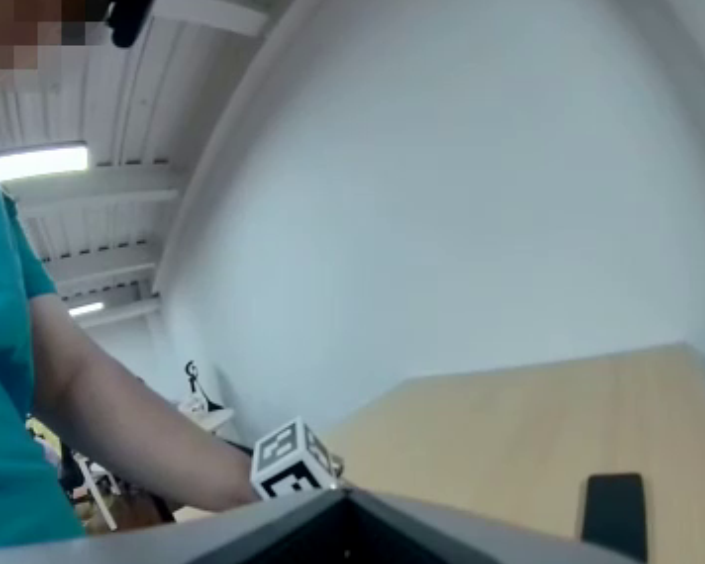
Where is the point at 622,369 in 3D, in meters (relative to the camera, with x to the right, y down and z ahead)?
(0.644, 0.170, 0.550)

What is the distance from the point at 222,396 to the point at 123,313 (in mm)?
2350

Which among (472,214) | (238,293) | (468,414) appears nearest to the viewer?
(468,414)

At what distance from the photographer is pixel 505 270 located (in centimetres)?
89.0

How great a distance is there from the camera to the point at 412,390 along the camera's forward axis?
1012mm

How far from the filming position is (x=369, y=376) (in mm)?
1380

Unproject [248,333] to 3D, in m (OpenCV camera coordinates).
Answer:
(-0.793, 0.373, 2.179)

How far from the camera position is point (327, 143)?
133.3 centimetres

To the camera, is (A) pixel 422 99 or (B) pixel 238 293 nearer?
(A) pixel 422 99

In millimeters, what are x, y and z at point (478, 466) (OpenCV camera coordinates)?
(213, 293, 409)

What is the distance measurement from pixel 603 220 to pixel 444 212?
1.592 feet

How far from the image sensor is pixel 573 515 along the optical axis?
0.23 m

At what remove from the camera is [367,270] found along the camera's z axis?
4.243 feet

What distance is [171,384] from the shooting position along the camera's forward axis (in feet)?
13.86

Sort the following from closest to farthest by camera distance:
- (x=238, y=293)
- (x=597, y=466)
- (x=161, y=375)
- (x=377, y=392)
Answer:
1. (x=597, y=466)
2. (x=377, y=392)
3. (x=238, y=293)
4. (x=161, y=375)

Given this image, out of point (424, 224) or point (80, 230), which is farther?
point (80, 230)

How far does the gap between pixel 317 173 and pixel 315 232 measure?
279mm

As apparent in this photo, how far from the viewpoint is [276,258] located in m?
1.75

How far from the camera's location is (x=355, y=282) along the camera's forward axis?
4.439 ft

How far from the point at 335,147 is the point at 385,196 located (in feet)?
1.15

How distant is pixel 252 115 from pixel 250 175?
1.150 feet

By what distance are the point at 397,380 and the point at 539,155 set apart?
3.275 feet

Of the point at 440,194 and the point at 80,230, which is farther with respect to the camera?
the point at 80,230
